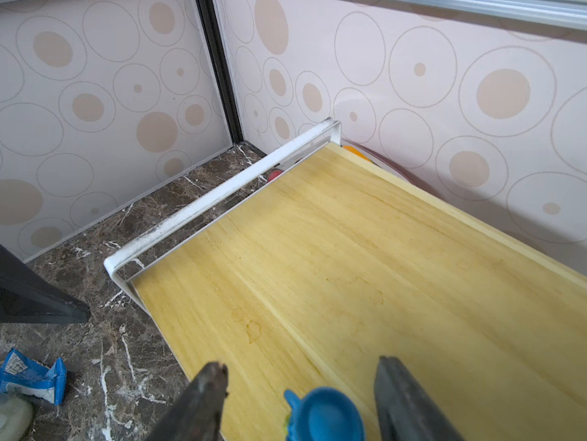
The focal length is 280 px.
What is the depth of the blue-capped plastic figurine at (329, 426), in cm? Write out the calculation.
Actual span ≈ 2.5 cm
Endpoints: (286, 428), (363, 425)
Span in the image = √((363 - 286)² + (428 - 425)²) = 77 px
Distance = focal length × actual span / span in the image = 280 × 2.5 / 77 = 9.1 cm
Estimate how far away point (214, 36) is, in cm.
71.6
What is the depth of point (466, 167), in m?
0.431
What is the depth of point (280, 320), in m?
0.161
